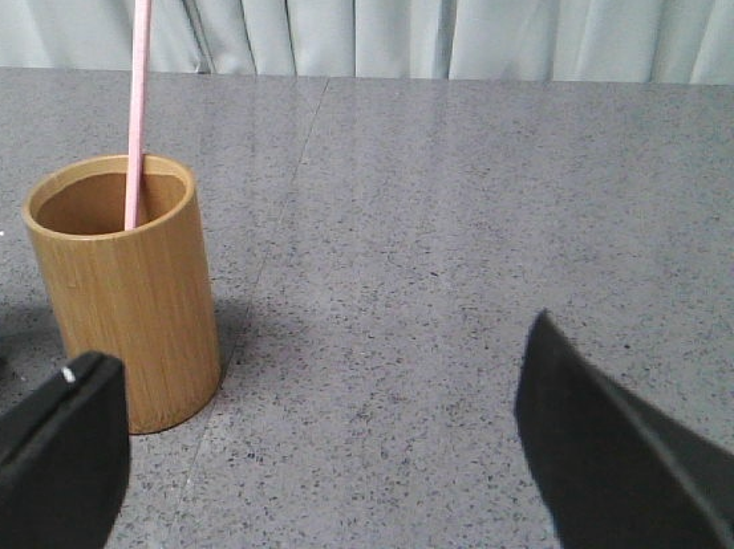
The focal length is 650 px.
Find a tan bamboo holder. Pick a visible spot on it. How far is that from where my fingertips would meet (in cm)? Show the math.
Where the fingertips would meet: pixel (321, 394), depth: about 11.7 cm
Tan bamboo holder: pixel (130, 297), depth: about 30.6 cm
Forward = object depth - fingertip depth = 30.6 - 11.7 = 18.9 cm
Right of the fingertips: about -8.4 cm
Down from the fingertips: about 0.7 cm
Distance = sqrt(forward^2 + right^2 + down^2) = sqrt(18.9^2 + (-8.4)^2 + 0.7^2) = 20.7 cm
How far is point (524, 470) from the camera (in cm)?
33.0
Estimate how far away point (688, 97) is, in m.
0.687
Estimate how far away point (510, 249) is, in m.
0.482
